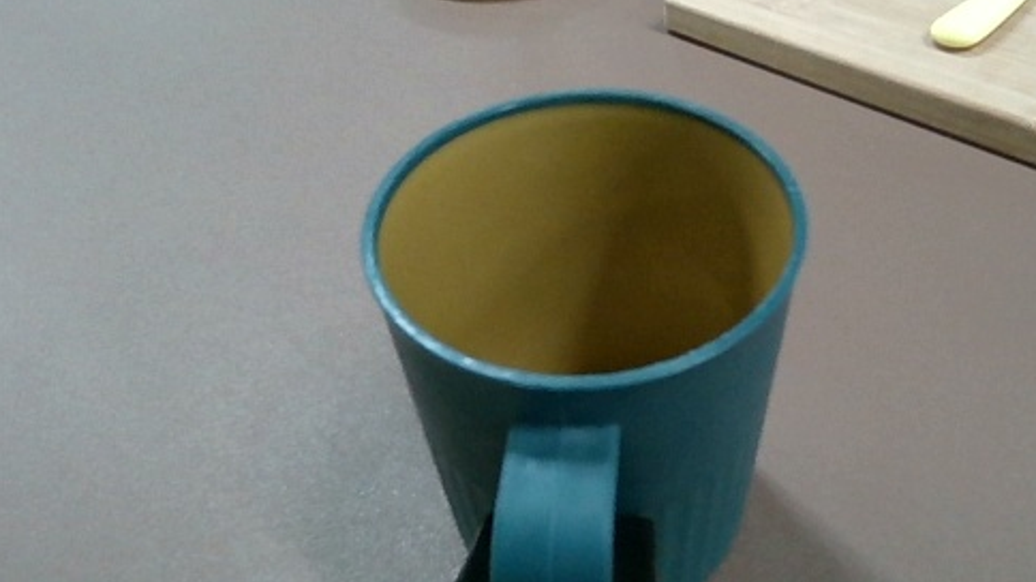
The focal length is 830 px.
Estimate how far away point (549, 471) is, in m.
0.126
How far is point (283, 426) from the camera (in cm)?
24.5
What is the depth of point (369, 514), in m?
0.222
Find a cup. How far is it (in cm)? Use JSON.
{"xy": [585, 253], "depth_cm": 20.4}
